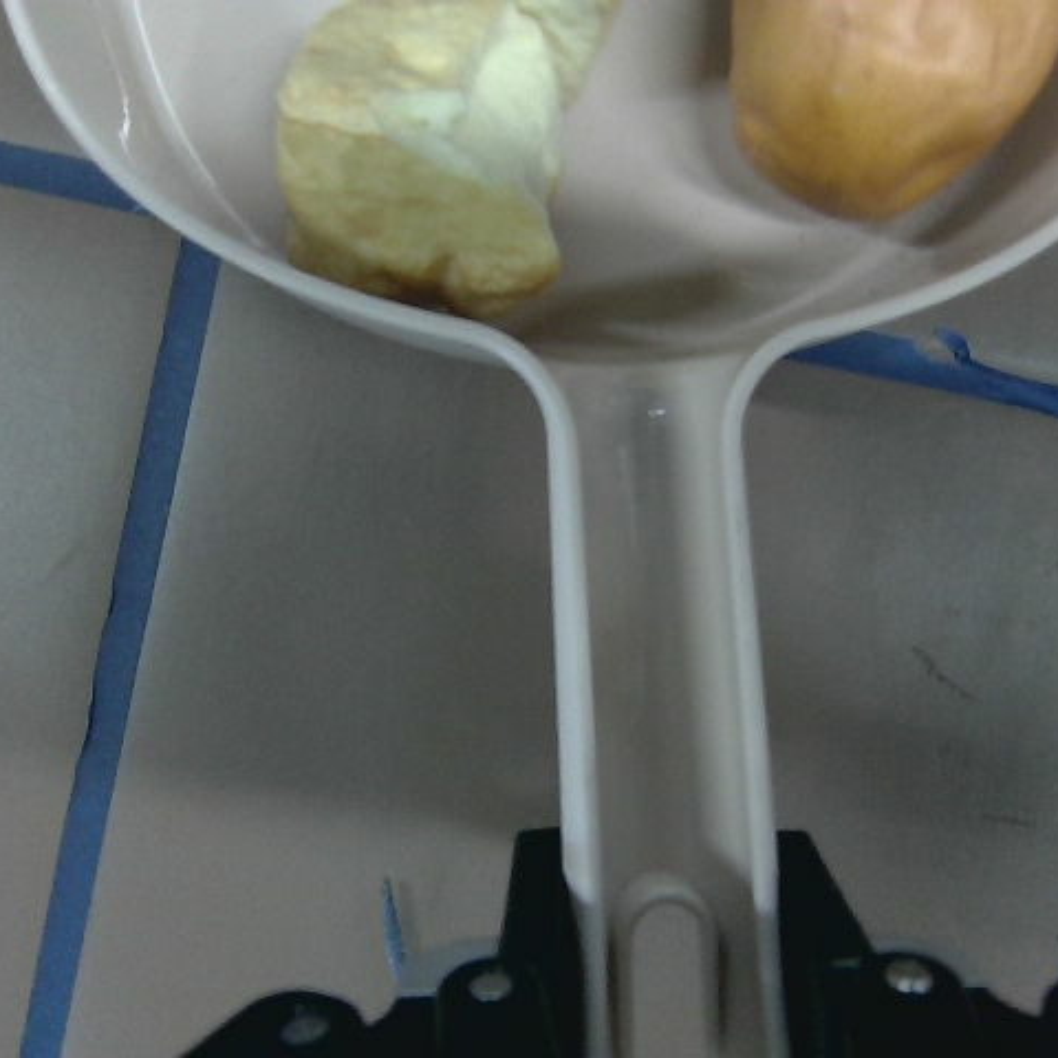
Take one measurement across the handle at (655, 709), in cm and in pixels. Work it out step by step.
Actual span ~ 3.0 cm
Opposite edges: (561, 715), (761, 704)
Span in pixels = sqrt((761 - 561)**2 + (715 - 704)**2) = 200 px
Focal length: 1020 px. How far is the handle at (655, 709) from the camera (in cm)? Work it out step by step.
Distance = focal length * actual span / span in pixels = 1020 * 3.0 / 200 = 15.3 cm
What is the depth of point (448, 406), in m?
0.24
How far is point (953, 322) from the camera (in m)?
0.23
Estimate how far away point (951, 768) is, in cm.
23.6
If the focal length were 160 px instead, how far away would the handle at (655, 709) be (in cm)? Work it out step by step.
Distance = focal length * actual span / span in pixels = 160 * 3.0 / 200 = 2.4 cm
